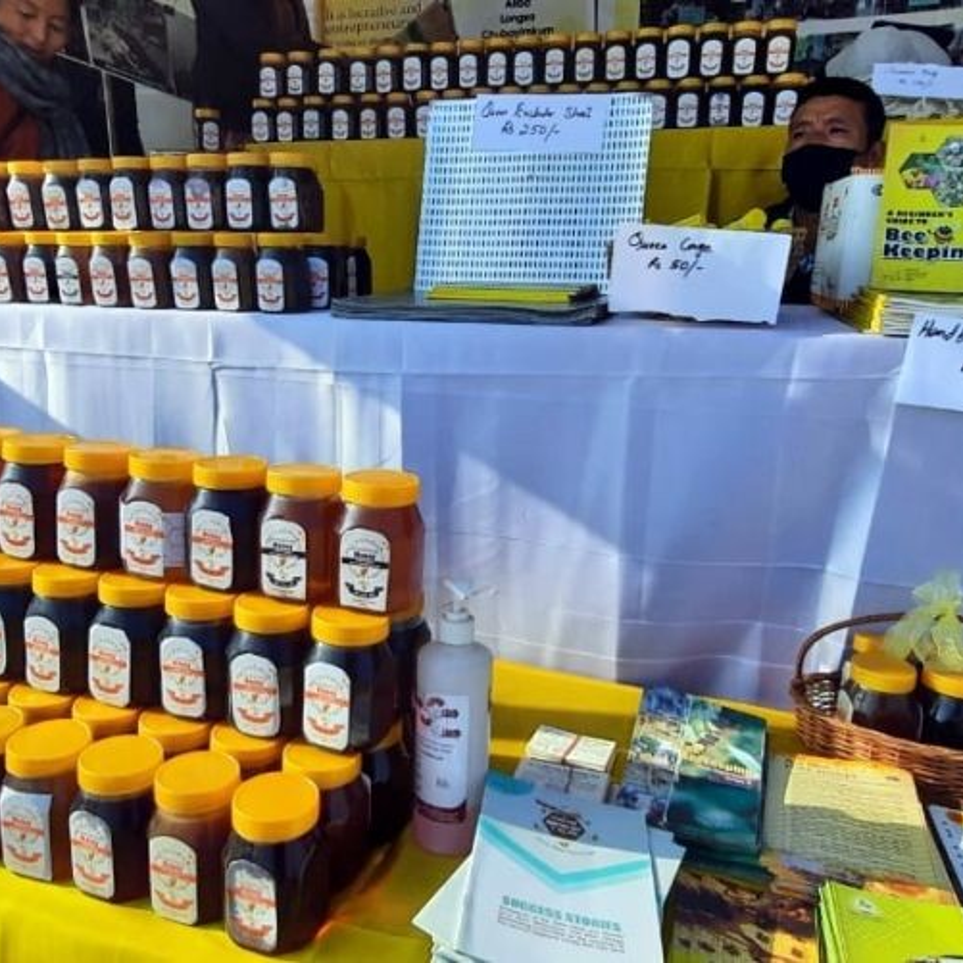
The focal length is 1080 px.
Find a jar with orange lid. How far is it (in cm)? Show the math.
Pixel: (275, 865)
Endpoints: (273, 952), (277, 773)
Apparent size = sqrt((277 - 273)^2 + (952 - 773)^2) = 179 px
Real size ≈ 13.3 cm
Depth = focal length * real size / apparent size = 1080 * 13.3 / 179 = 80.2 cm
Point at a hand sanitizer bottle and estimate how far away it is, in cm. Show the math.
Pixel: (452, 731)
Endpoints: (444, 854), (460, 589)
Apparent size = sqrt((460 - 444)^2 + (854 - 589)^2) = 265 px
Real size ≈ 22.2 cm
Depth = focal length * real size / apparent size = 1080 * 22.2 / 265 = 90.5 cm
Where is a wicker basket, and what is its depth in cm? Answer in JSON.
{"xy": [935, 760], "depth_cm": 95.9}
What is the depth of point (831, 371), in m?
1.079
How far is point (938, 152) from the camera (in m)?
1.115
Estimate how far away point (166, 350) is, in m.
1.413
